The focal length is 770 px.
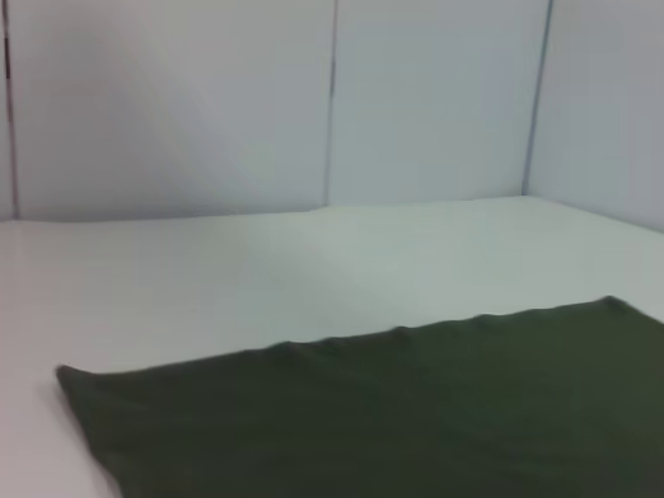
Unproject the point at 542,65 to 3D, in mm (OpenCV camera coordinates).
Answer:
(326, -285, 1210)

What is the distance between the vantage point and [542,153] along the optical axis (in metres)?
1.231

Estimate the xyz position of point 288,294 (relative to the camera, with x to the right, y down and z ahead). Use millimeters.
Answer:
(-40, 41, 707)

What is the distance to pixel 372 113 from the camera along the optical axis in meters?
1.057

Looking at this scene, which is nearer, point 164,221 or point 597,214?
point 164,221

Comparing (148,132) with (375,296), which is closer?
(375,296)

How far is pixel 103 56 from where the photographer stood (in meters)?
0.878

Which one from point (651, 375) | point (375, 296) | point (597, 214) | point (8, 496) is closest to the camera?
point (8, 496)

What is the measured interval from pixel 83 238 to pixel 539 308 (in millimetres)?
481

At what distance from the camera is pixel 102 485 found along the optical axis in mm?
398

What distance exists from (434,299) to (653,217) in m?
0.502

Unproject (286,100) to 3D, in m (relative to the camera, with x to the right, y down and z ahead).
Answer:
(-0.057, -0.188, 0.988)

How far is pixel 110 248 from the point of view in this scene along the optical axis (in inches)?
31.89

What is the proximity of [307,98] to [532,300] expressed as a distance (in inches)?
16.57

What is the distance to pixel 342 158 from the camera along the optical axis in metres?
1.051

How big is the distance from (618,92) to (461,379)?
71.0 cm

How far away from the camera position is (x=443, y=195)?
116.1 centimetres

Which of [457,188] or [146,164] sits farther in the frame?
[457,188]

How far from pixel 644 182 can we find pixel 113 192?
709 millimetres

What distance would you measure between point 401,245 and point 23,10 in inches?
18.84

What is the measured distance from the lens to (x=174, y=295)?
0.684m

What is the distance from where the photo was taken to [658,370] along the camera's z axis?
0.593 metres

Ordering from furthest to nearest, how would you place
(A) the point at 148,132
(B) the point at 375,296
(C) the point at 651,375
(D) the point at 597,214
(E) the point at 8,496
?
(D) the point at 597,214, (A) the point at 148,132, (B) the point at 375,296, (C) the point at 651,375, (E) the point at 8,496
